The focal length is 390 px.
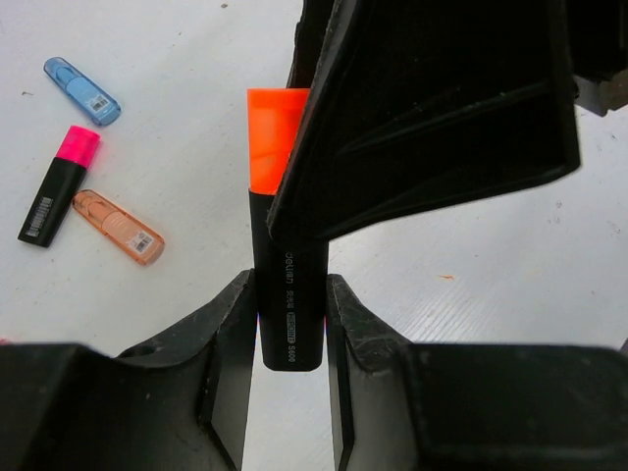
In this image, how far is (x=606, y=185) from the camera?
35.4cm

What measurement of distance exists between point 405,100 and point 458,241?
0.874ft

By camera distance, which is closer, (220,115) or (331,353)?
(331,353)

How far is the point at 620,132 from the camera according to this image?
37.2 cm

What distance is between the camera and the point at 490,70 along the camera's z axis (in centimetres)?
8.3

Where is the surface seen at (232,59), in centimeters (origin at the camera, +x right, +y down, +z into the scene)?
(-7.2, -17.5, 37.2)

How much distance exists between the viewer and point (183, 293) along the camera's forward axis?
1.000 ft

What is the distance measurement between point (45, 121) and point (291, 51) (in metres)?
0.236

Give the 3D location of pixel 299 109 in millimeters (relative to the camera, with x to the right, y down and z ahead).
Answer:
(-2, -39, 117)

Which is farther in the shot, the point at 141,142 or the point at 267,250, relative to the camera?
the point at 141,142

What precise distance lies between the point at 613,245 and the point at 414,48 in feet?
1.178

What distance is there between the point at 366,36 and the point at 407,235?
0.264 m

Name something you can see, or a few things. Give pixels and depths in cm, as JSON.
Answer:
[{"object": "pink-capped marker", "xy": [57, 186], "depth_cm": 30.9}, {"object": "pastel orange marker", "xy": [119, 226], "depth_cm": 30.5}, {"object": "black highlighter", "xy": [288, 304], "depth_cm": 13.9}, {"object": "blue marker", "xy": [83, 90], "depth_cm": 33.8}]

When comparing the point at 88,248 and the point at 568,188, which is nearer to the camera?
the point at 88,248

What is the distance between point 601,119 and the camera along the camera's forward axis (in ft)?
1.232

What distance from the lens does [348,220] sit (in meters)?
0.110

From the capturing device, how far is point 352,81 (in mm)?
86

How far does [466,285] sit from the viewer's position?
0.320m
